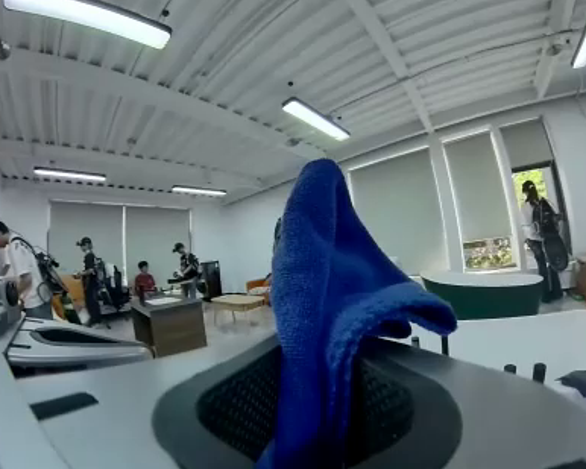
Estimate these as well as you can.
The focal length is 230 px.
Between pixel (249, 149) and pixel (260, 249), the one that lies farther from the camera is pixel (260, 249).
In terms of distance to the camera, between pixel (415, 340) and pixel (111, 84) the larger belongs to pixel (111, 84).
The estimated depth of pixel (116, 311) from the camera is 3.94 m.
